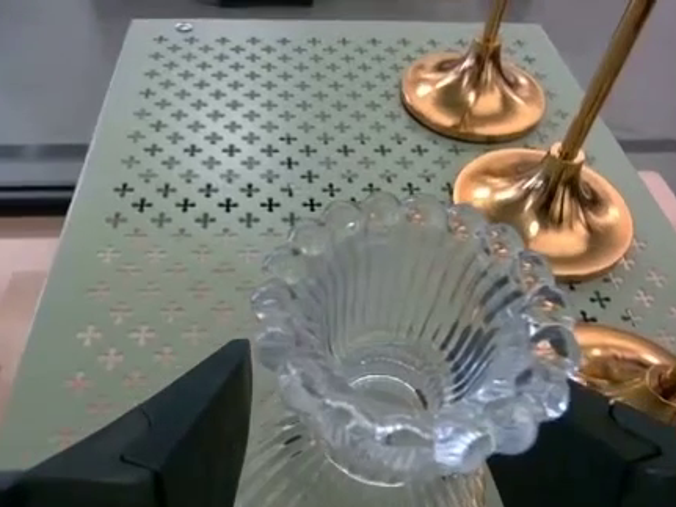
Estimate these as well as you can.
### The gold candle stick holder @ 634,371 is on the left or the right of the end effector?
right

### The tall gold holder @ 474,96 is on the left or the right of the end effector?
right

### Compute the depth of the gold candle stick holder @ 634,371 in camera coordinates.
0.142 metres

